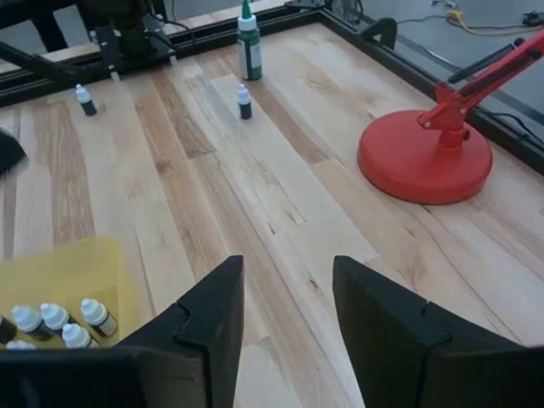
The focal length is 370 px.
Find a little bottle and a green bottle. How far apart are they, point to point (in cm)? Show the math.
Little bottle: pixel (98, 316), depth ≈ 31.1 cm
Green bottle: pixel (248, 33), depth ≈ 56.5 cm
Offset across the image ≈ 38.0 cm
Depth offset = 56.5 - 31.1 = 25.4 cm
Distance = sqrt(offset across the image^2 + depth offset^2) = sqrt(38.0^2 + 25.4^2) = 45.7 cm
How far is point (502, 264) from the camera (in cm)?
34.4
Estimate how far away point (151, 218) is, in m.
0.423
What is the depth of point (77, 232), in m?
0.418
